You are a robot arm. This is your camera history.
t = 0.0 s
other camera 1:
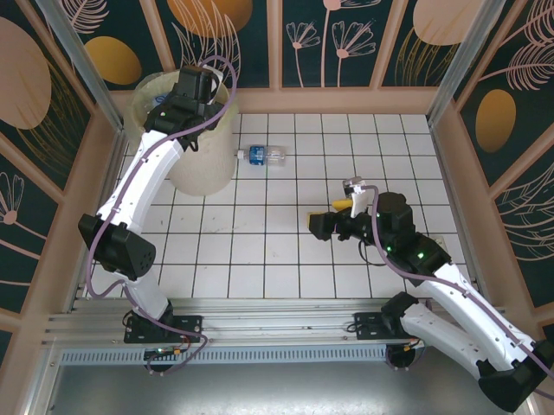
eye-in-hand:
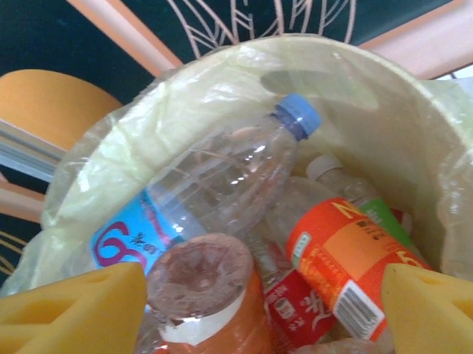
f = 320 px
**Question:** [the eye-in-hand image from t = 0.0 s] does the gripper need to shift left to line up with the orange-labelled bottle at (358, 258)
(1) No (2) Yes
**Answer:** 1

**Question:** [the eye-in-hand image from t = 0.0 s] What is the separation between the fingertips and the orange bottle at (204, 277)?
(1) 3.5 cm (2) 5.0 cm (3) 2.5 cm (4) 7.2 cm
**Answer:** 4

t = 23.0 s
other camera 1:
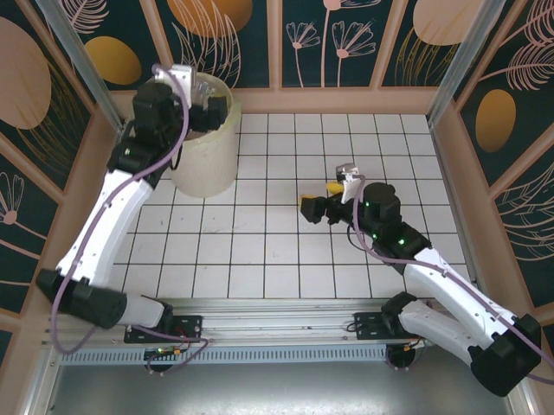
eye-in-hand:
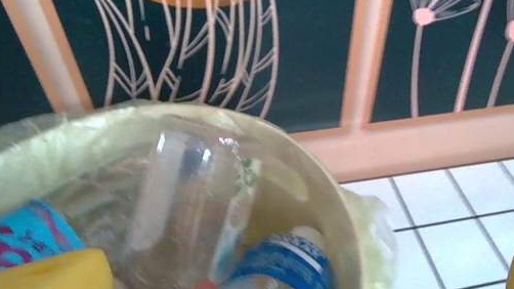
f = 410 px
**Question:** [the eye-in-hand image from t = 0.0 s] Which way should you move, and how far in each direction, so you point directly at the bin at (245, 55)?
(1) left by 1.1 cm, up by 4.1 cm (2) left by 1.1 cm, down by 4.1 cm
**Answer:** 1

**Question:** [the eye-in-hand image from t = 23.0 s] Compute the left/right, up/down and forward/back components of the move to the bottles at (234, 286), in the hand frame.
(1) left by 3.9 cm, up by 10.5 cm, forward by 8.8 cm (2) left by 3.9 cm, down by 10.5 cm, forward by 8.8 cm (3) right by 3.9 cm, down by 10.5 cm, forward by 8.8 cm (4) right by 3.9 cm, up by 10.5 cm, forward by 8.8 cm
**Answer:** 2

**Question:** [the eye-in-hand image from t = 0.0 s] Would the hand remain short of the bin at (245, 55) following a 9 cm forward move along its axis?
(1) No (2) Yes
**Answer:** 2

